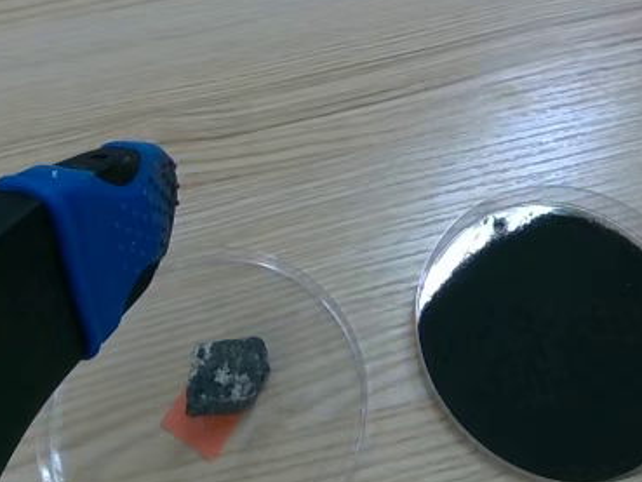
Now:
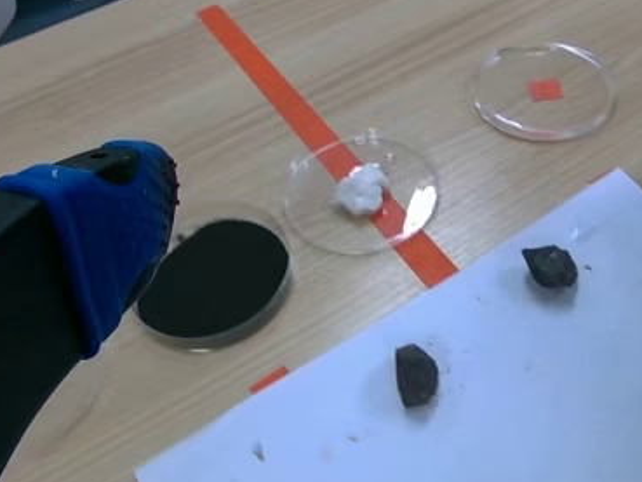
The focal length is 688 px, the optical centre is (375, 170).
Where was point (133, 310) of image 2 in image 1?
[410, 347]
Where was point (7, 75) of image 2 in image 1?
out of view
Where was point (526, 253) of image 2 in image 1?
out of view
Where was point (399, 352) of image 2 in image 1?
out of view
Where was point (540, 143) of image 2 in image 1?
out of view
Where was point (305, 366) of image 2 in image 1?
out of view
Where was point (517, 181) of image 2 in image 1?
out of view
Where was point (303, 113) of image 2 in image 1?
out of view
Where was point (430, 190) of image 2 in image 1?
out of view
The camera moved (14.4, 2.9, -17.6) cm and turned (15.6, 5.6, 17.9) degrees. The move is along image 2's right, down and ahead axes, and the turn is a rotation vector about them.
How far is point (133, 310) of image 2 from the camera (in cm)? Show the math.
Same point in image 1: (410, 347)
Lens distortion: small
Corrected for the turn = (410, 347) rotated by (-15.6, -5.6, -17.9) degrees = (433, 551)
Shift in x = 433 - 133 = 300 px
Pixels from centre = 433 - 375 = 58 px
Depth = (focal length * move right - pixels from centre * move ahead) / shift = (688 * 14.4 - 58 * (-17.6)) / 300 = (9907.2 - (-1020.8)) / 300 = 10928 / 300 = 36.4 cm
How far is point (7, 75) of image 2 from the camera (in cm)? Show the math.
Same point in image 1: out of view, so can't triangulate
Depth: about 52.1 cm
